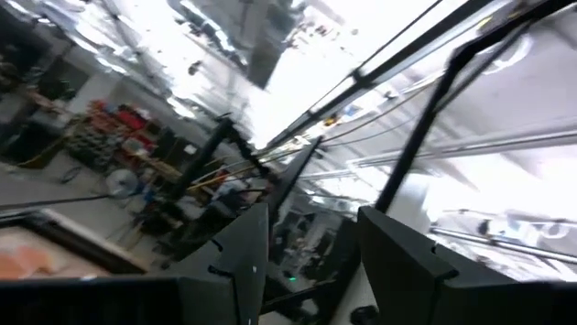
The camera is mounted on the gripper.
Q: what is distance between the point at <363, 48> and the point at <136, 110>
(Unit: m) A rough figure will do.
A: 3.06 m
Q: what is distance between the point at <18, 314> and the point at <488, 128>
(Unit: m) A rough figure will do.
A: 3.04 m
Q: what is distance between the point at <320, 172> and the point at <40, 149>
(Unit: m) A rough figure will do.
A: 3.43 m
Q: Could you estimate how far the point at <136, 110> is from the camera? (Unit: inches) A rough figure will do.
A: 156 in
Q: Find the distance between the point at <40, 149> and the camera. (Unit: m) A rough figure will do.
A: 3.26 m
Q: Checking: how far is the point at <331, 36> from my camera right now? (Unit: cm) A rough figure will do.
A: 248 cm
